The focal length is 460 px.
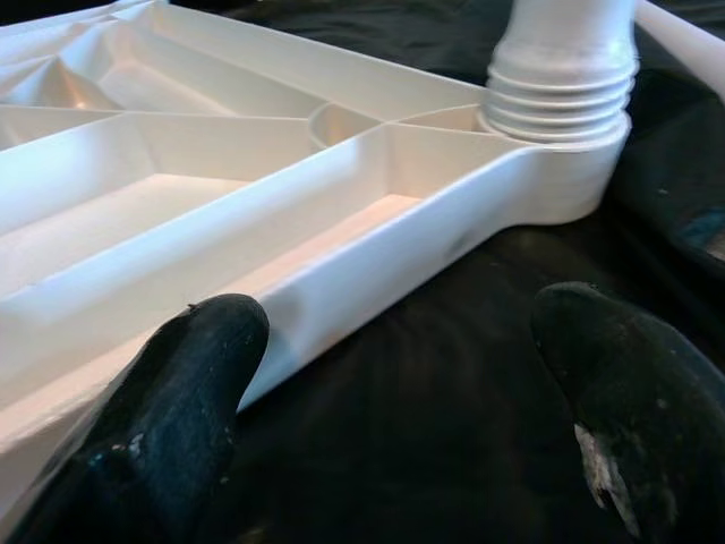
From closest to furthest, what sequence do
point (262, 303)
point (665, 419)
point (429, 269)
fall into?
point (665, 419) → point (262, 303) → point (429, 269)

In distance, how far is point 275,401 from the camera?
4.91 inches

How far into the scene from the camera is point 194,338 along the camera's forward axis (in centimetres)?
7.3

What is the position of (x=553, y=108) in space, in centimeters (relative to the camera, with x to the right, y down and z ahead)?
(6.2, -5.2, 15.0)

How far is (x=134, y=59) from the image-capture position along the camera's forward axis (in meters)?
0.338

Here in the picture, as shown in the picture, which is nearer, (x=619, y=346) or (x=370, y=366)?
(x=619, y=346)

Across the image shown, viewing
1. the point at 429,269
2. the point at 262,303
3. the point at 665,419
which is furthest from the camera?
the point at 429,269

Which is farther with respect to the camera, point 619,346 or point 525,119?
point 525,119

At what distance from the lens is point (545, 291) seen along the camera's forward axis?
0.096 meters

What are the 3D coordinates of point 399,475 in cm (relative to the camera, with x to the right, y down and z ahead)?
(0.8, 4.9, 10.7)

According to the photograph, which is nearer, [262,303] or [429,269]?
[262,303]

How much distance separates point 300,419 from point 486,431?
0.048 m

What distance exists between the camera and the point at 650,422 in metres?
0.065

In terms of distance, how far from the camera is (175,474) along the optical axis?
61 millimetres

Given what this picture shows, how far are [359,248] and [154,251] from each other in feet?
0.211

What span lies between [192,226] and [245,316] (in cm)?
6.8

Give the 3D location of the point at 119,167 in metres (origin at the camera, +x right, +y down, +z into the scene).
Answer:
(-0.115, -0.047, 0.214)

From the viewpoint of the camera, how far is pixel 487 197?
0.499ft

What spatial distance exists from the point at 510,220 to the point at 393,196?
0.050 m

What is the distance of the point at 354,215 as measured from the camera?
18.4cm

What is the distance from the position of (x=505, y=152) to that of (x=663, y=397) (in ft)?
0.370

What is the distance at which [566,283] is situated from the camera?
9.1cm

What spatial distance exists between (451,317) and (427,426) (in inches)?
1.54
